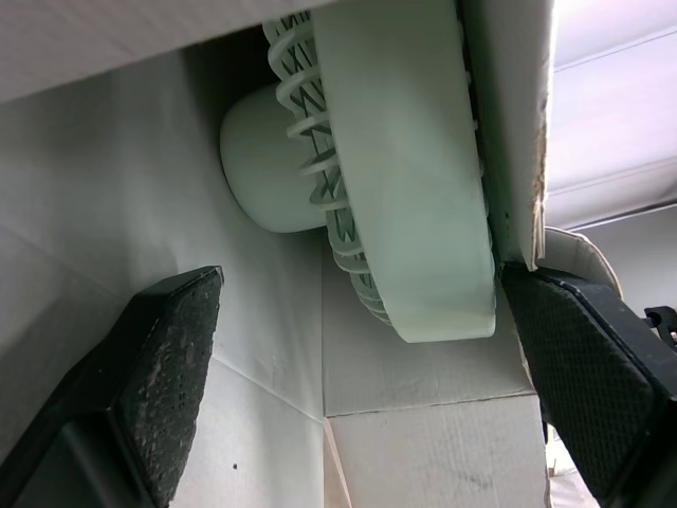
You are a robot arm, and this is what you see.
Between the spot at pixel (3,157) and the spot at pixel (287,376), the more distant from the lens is the spot at pixel (287,376).
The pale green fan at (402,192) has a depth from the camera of 74mm.
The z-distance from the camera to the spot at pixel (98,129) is 86mm.
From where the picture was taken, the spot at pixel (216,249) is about 124mm away.
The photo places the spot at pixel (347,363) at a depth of 188mm.
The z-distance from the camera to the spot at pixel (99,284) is 79mm.
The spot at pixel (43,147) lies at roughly 74mm from the camera.
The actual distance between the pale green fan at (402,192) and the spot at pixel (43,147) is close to 65mm.
